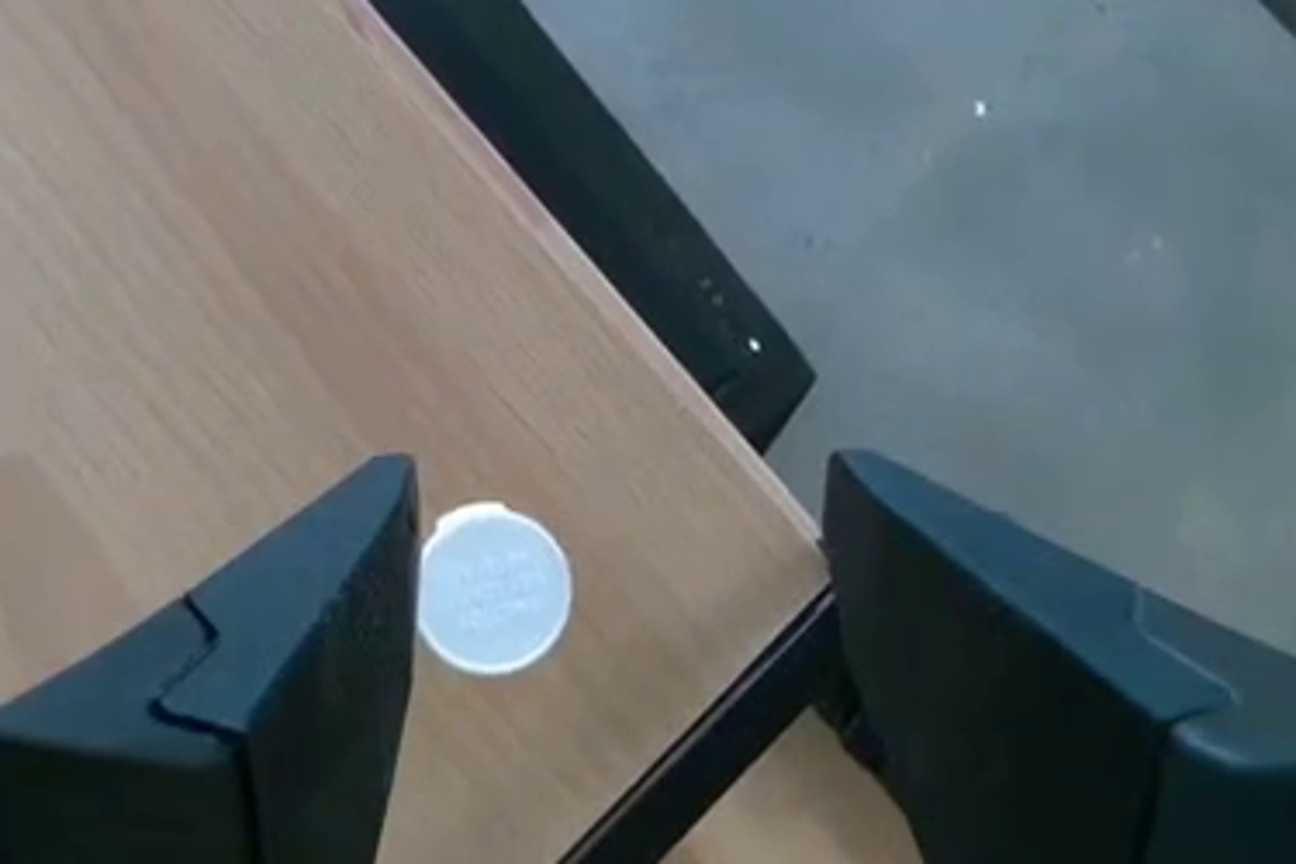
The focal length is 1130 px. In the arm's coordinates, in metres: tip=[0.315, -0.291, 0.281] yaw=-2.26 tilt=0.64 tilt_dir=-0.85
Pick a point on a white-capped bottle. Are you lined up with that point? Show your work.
White-capped bottle: at (495, 589)
Going straight down, the gripper lands at: (541, 552)
Gap right in the picture ≈ -0.008 m
Gap up in the picture ≈ -0.006 m
Picture right, in the arm's axes = (cos(yaw), sin(yaw)) = (cos(-2.26), sin(-2.26)) = (-0.636, -0.772)
Picture up, in the arm's axes = (-sin(yaw), cos(yaw)) = (0.772, -0.636)
Move = gap right × picture right + gap up × picture up = -0.008 × (-0.636, -0.772) + (-0.006) × (0.772, -0.636) = (0.000, 0.010) m
New position = tip + move = (0.315, -0.291) + (0.000, 0.010) = (0.315, -0.281) m
Distance to move = √(0.000² + 0.010²) = 0.010 m
Lined up (within 0.02 m)? 0.010 < 0.02, so yes
